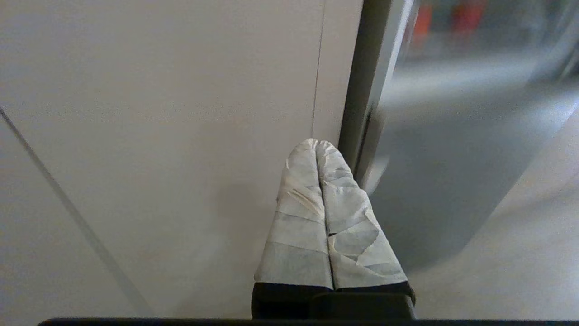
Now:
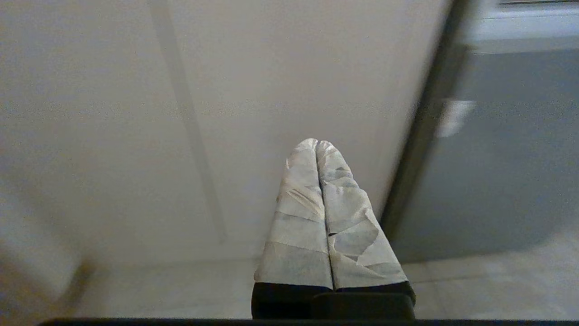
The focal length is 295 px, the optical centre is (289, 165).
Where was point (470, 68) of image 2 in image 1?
[388, 122]
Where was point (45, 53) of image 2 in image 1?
out of view
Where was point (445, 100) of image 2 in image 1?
[369, 151]
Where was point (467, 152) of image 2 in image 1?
[398, 192]
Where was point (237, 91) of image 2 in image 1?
[136, 182]
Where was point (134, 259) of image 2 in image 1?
out of view
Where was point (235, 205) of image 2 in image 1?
[166, 286]
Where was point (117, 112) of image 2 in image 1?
out of view
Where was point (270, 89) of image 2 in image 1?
[177, 172]
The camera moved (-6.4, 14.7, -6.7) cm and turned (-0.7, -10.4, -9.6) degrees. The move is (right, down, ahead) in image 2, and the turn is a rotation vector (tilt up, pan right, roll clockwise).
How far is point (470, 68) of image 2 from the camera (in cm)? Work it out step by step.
In image 1: (388, 122)
Lens distortion: small
Corrected for the turn = (388, 122) rotated by (0.7, 10.4, 9.6) degrees = (459, 138)
Disparity in y = 138 - 68 = 70 px
Pixels from centre = 138 - 165 = -27 px
Depth = (focal length * move down - pixels from centre * move ahead) / disparity = (295 * 14.7 - (-27) * (-6.7)) / 70 = (4336.5 - 180.9) / 70 = 4155.6 / 70 = 59.4 cm
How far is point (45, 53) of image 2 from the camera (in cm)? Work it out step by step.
In image 1: out of view, so can't triangulate
Estimated depth ≈ 54.7 cm
